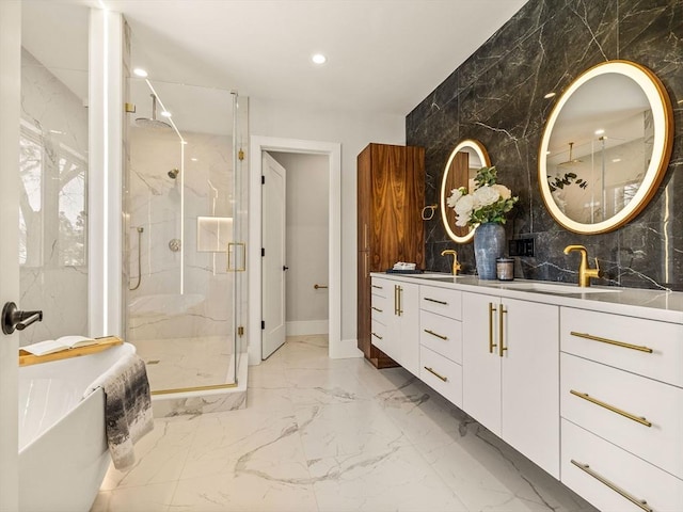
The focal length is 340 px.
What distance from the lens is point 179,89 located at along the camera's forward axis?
2.81 m

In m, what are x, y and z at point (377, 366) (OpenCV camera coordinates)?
(0.33, 1.01, 3.10)

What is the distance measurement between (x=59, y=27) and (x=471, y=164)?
2967 millimetres

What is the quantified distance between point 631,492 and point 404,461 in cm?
98

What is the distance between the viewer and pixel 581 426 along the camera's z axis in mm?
1084

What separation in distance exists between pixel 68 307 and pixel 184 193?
4.19ft

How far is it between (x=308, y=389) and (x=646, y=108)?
2545 millimetres

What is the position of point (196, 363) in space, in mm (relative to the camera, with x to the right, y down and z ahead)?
(-1204, 893, 2822)

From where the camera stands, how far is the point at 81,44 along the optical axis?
224 cm

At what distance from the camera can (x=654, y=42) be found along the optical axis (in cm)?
137

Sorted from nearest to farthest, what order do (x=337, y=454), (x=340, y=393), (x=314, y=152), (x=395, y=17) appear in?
(x=337, y=454) < (x=395, y=17) < (x=340, y=393) < (x=314, y=152)

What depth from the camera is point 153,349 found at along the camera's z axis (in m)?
2.80

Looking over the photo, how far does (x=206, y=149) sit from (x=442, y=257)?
2363mm

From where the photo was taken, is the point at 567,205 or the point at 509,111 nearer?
the point at 567,205

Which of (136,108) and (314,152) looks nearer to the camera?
(136,108)

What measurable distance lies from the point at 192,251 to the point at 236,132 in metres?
1.14

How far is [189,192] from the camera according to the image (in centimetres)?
308

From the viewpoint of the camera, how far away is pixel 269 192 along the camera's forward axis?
3.55 m

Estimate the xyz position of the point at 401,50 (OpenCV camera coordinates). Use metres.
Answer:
(0.45, -1.52, 2.51)

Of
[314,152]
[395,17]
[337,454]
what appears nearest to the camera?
[337,454]

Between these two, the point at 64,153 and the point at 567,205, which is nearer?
the point at 567,205

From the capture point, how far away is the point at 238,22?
7.27 feet

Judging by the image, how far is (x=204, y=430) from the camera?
2.02 metres
